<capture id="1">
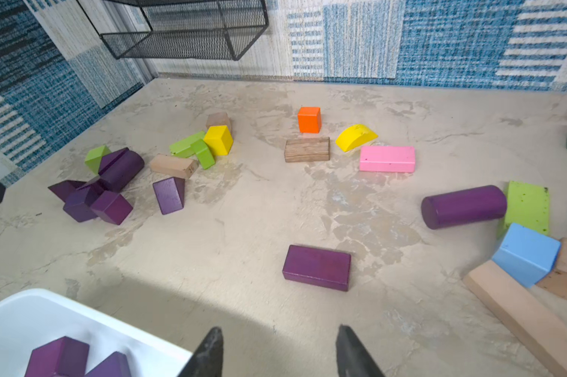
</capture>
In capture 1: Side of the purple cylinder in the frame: right.
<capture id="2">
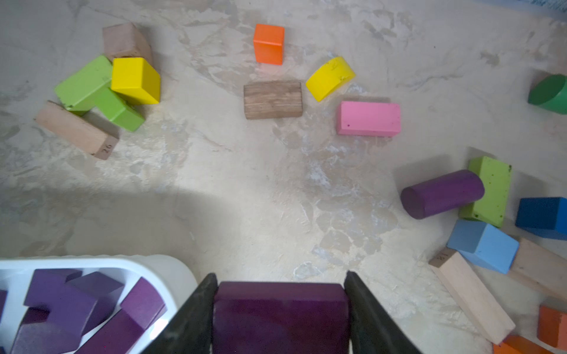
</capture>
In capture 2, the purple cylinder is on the right.
